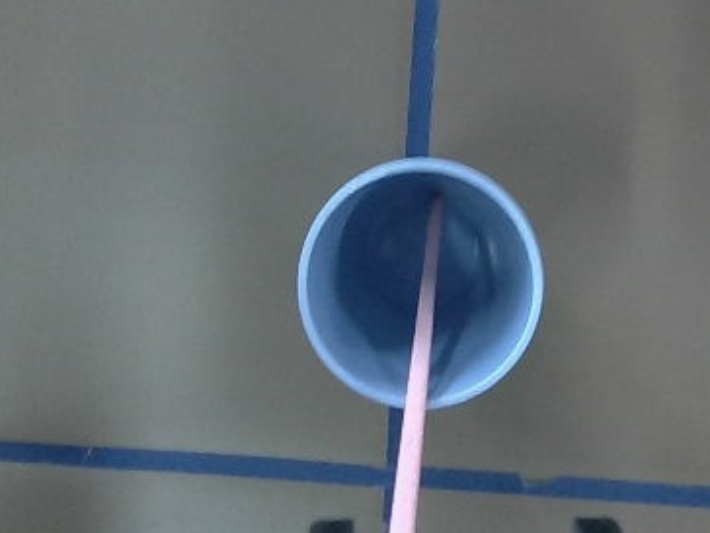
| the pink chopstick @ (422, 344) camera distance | 31.6 cm |
